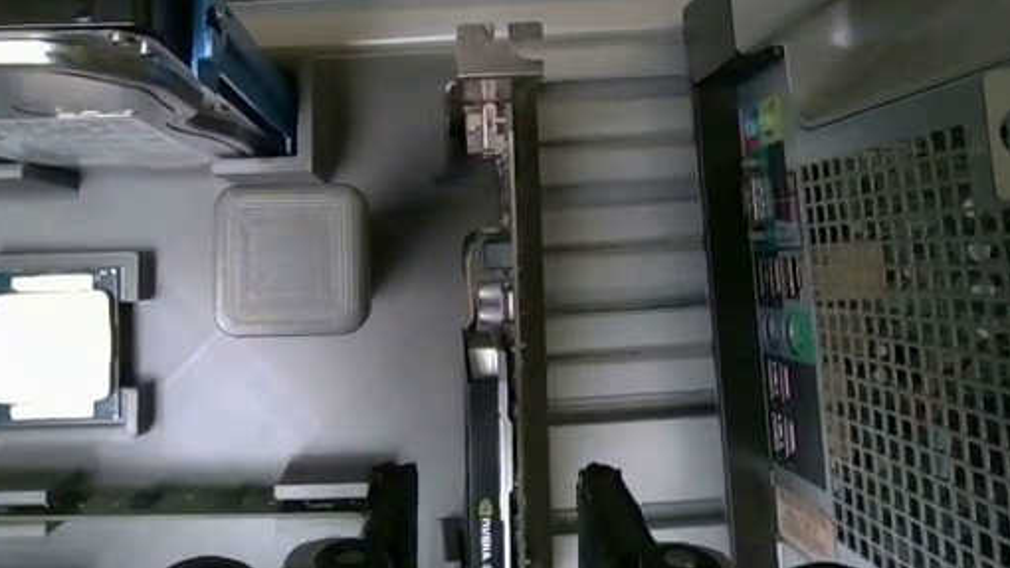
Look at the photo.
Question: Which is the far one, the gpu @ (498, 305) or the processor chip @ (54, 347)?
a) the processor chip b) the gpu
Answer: a) the processor chip

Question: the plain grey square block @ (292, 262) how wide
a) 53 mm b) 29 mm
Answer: b) 29 mm

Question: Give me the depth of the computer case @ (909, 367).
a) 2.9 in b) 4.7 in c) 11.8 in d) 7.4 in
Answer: d) 7.4 in

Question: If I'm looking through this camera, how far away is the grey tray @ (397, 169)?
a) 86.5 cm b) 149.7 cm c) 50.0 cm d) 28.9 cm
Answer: d) 28.9 cm

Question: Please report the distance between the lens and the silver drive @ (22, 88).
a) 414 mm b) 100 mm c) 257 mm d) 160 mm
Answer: d) 160 mm

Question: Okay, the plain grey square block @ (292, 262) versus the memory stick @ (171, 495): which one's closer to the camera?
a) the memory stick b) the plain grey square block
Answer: b) the plain grey square block

